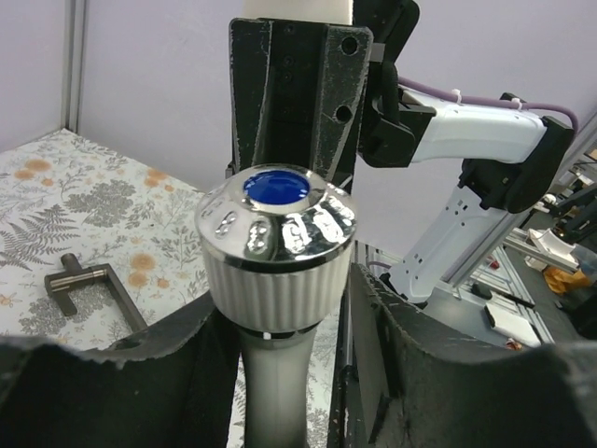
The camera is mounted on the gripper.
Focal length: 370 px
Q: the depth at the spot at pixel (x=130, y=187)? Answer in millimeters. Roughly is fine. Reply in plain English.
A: It's roughly 748 millimeters from the lens.
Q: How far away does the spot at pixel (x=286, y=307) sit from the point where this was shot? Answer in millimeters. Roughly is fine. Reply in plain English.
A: 81 millimeters, roughly.
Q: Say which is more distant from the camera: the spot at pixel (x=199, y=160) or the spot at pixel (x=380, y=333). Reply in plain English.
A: the spot at pixel (x=199, y=160)
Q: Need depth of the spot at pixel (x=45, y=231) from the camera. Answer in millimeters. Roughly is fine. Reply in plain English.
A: The depth is 580 millimeters.
